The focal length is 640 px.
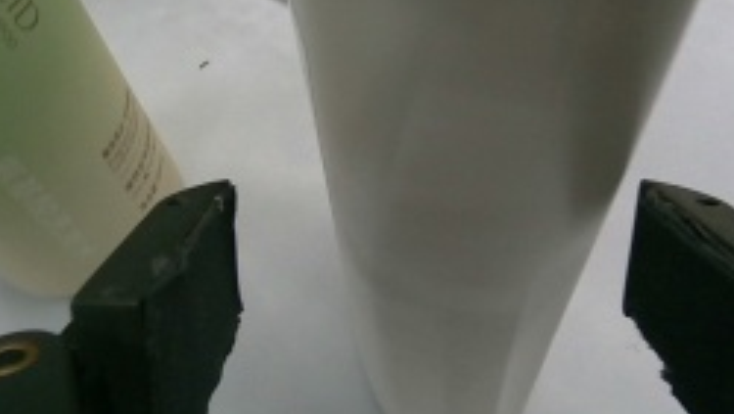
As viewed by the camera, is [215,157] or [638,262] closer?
[638,262]

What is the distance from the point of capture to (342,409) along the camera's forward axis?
21.6 cm

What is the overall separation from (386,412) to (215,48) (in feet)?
0.641

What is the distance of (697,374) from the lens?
8.4cm

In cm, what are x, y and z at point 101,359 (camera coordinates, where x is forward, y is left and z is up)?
(6.9, 2.8, -1.6)

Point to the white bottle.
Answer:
[491, 130]

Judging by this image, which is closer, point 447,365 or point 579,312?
point 447,365

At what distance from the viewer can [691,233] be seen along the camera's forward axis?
0.278 feet

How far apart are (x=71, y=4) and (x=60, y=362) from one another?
148mm

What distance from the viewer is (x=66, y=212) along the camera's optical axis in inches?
8.05

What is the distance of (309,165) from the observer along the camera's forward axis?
0.268 metres

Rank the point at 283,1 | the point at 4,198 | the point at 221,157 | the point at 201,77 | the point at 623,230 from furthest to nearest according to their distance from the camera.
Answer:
the point at 283,1 → the point at 201,77 → the point at 221,157 → the point at 623,230 → the point at 4,198

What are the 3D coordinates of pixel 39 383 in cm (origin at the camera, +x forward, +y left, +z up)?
(6.3, 3.2, -1.7)

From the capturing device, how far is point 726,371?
7.7 cm

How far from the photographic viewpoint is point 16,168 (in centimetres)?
18.2

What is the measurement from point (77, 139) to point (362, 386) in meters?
0.121

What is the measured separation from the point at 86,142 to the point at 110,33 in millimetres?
151

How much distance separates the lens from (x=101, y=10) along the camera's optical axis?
1.096 feet
